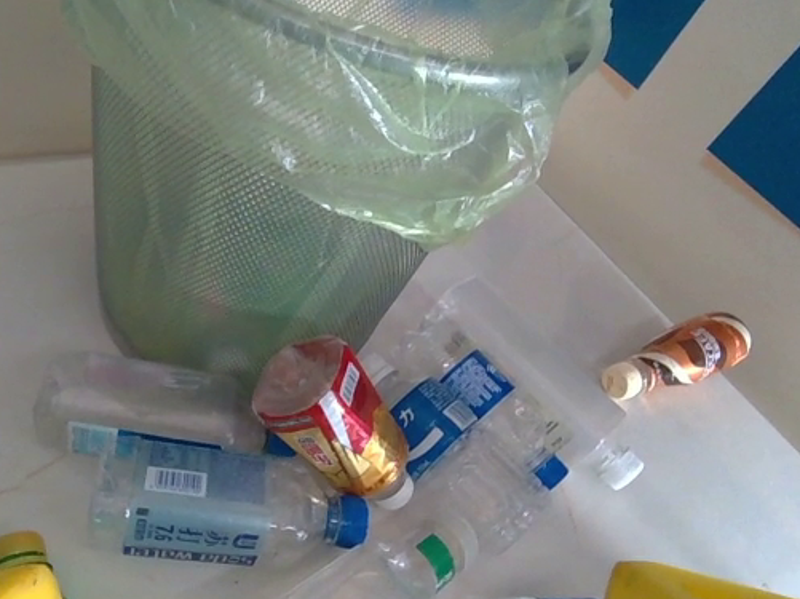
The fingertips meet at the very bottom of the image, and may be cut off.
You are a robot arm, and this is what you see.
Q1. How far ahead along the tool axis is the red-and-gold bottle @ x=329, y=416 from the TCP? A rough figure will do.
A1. about 229 millimeters

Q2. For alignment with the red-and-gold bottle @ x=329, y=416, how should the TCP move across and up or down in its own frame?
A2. 1 millimeter right, 103 millimeters down

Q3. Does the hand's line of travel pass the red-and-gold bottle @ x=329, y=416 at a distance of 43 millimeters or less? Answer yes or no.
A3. no

